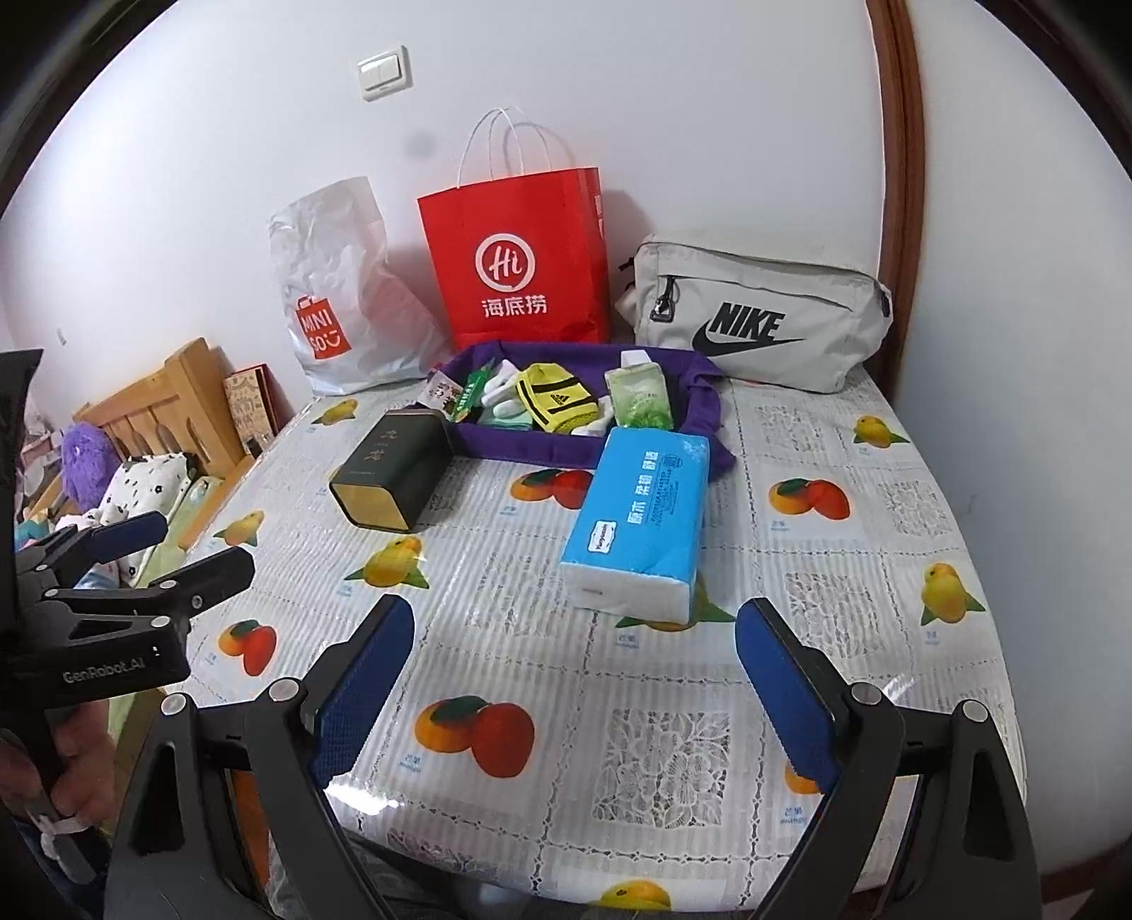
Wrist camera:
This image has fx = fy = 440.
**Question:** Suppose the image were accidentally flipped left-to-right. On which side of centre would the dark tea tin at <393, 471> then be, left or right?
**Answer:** right

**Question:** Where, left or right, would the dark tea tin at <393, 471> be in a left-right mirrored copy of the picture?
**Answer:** right

